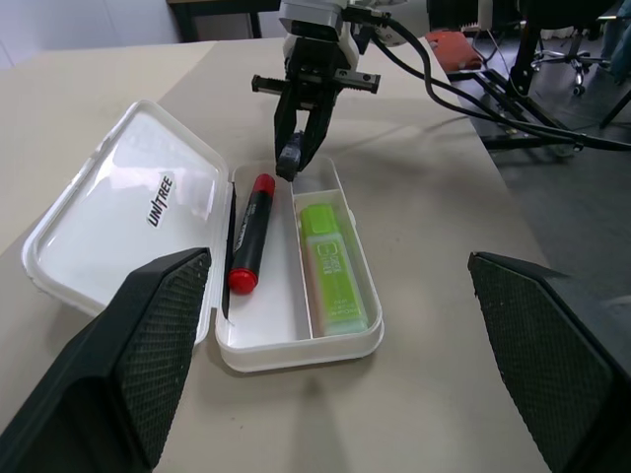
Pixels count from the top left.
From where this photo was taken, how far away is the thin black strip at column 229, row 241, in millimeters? ~263 mm
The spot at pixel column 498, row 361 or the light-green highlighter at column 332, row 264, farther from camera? The light-green highlighter at column 332, row 264
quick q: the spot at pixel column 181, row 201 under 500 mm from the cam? Yep
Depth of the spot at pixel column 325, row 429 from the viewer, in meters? ~0.175 m
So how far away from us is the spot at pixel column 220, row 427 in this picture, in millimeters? ~177 mm
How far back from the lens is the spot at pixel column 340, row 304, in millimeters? ~208 mm
